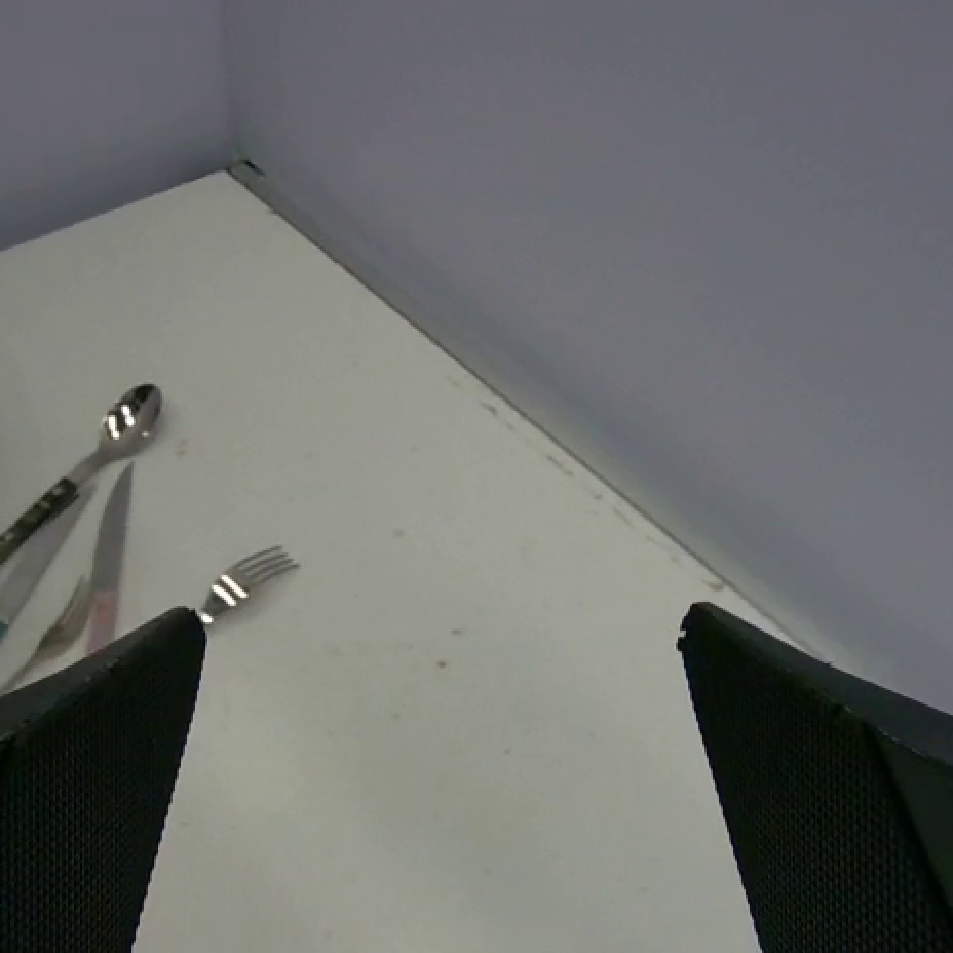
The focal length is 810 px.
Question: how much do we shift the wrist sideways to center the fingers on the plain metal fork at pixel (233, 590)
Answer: Close to 14.4 centimeters to the left.

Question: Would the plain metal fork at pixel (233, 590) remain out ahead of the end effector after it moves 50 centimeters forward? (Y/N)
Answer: N

